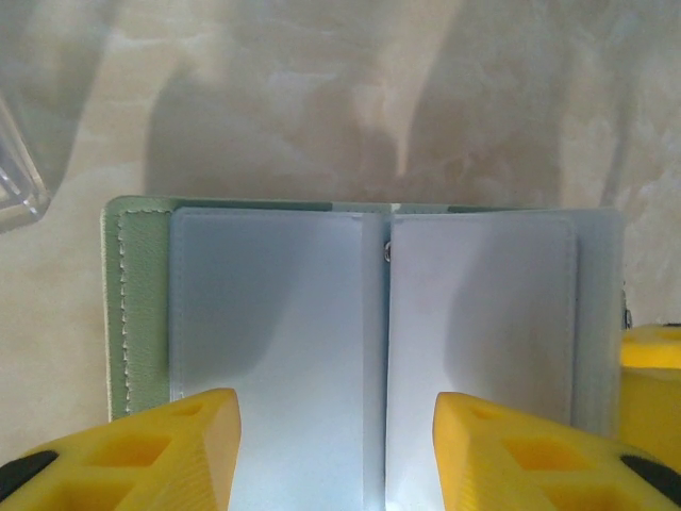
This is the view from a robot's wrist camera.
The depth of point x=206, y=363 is 10 centimeters.
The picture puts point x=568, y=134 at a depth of 18 centimeters.
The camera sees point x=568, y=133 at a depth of 18 centimeters.
